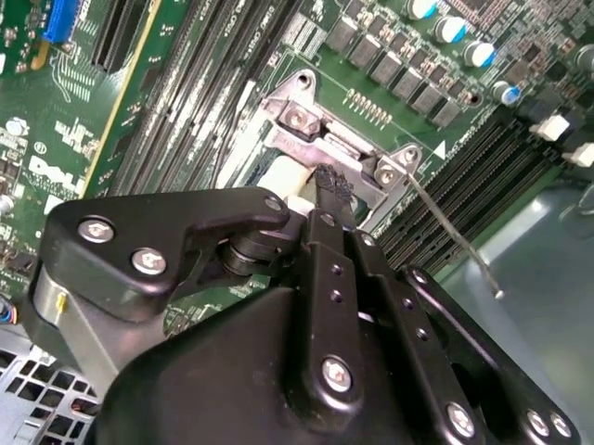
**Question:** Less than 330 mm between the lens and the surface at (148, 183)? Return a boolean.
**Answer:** true

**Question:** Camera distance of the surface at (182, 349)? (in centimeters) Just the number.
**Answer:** 6

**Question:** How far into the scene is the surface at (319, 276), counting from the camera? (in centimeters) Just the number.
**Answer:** 9

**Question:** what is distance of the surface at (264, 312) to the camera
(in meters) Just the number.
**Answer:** 0.08

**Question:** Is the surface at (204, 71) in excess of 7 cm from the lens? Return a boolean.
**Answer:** true

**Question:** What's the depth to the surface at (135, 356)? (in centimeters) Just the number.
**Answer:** 6

